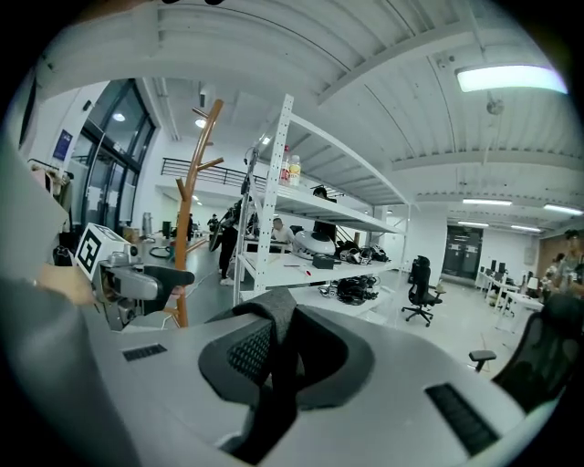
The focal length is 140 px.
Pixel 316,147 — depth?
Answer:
86.3 cm
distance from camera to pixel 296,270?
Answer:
80.9 cm
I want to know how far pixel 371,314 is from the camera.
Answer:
181.7 cm
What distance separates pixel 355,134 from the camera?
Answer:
178.5 cm
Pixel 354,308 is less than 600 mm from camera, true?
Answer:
no
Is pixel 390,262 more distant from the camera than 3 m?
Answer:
no
